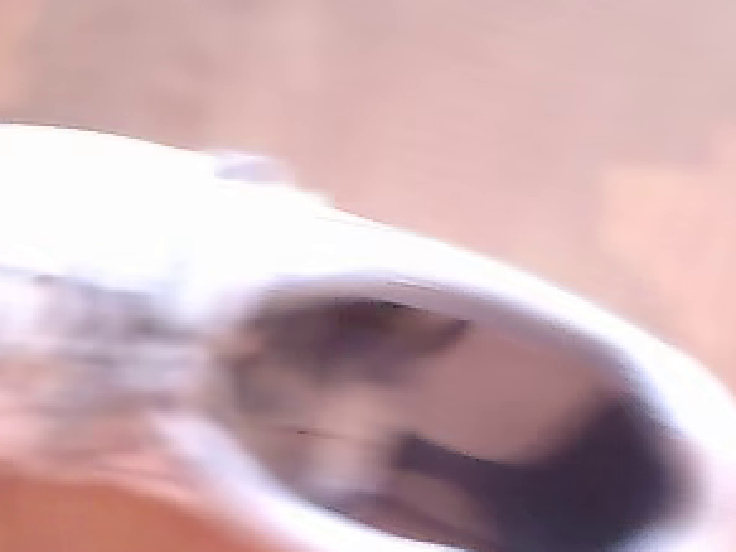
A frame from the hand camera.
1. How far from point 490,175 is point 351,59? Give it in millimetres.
56 mm
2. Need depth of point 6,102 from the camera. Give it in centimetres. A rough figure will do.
37 cm
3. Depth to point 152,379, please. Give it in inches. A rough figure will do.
10 in
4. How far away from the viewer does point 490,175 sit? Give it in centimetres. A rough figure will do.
35 cm
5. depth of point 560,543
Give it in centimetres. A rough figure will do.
30 cm
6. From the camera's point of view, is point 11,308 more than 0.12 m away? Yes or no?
Yes
